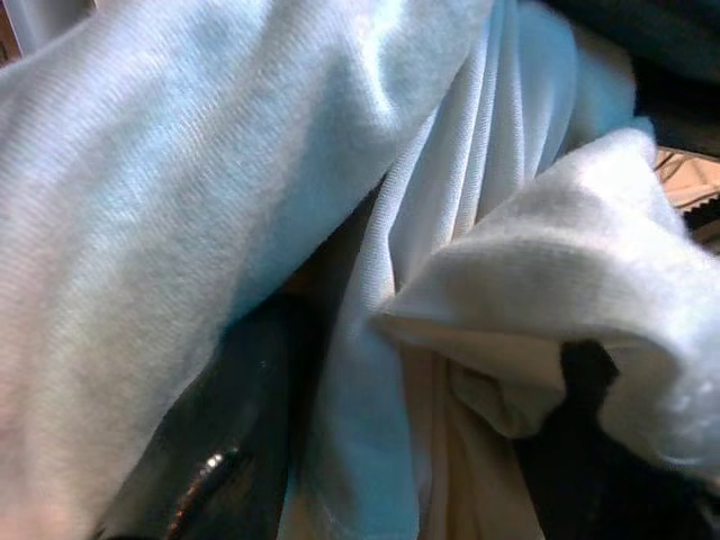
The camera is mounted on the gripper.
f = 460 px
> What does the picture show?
A close-up of pale, light blue and whitish fabric hanging in folds, with dark objects partly visible behind and below it.
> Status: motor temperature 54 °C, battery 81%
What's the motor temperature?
The motor temperature is 54 °C.
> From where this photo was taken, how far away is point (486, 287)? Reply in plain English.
About 6.2 centimetres from the camera.
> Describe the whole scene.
Pale blue and whitish fabric fills most of the view, draped and bunched into folds. Dark, partly shiny shapes show at the bottom, and there is another dark area at the top right. A small patch of a light tan background is visible at the right edge.
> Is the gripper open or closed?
Can't tell; it's mostly hidden by fabric.
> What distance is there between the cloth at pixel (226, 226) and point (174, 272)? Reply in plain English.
Straight line: 0.9 centimetres.
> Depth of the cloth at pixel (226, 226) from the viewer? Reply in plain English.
It's roughly 6.1 centimetres from the lens.
